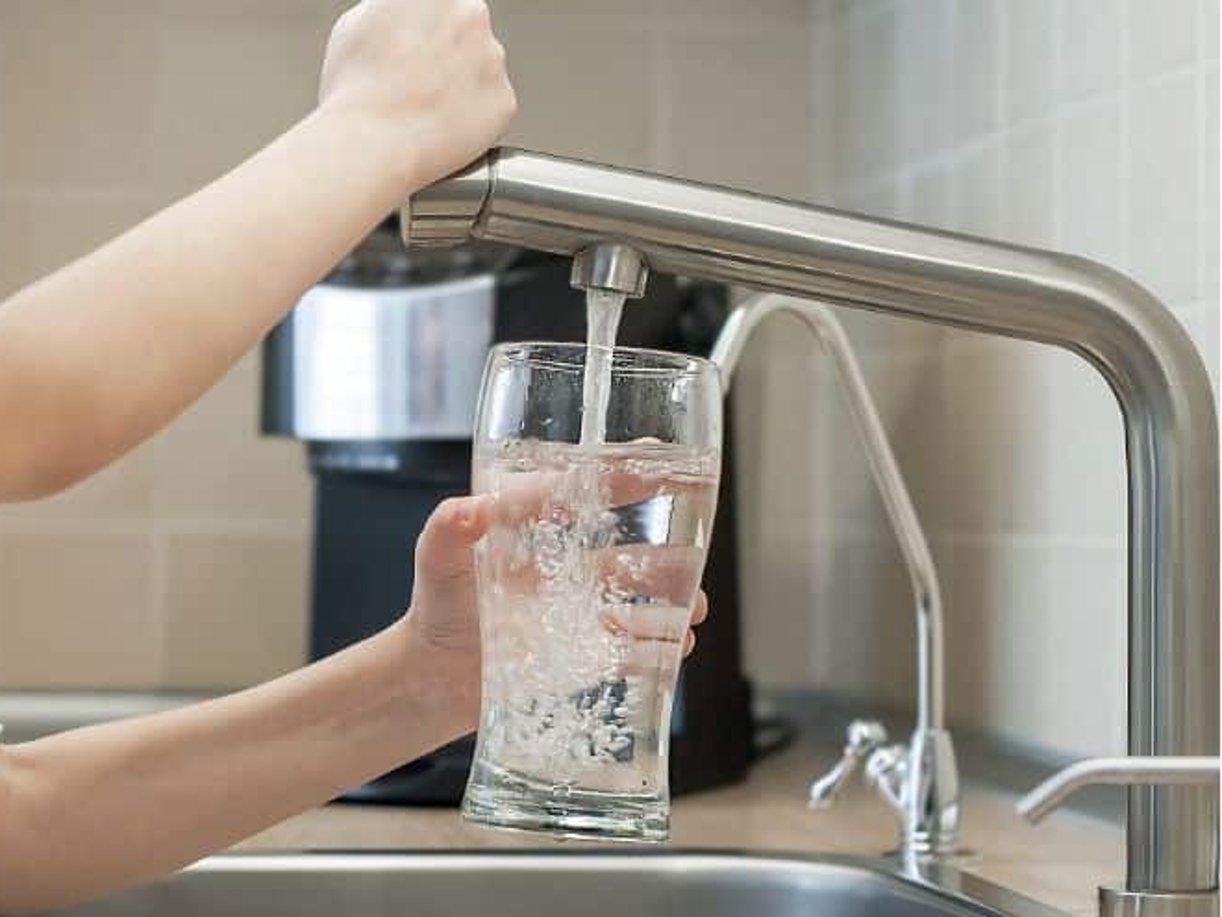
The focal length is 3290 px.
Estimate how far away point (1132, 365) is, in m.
1.07
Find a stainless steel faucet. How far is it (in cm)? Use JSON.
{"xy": [971, 304], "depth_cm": 104.7}
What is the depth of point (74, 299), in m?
0.89
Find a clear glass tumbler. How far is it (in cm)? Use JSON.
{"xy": [587, 584], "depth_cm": 97.5}
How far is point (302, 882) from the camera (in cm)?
122.7
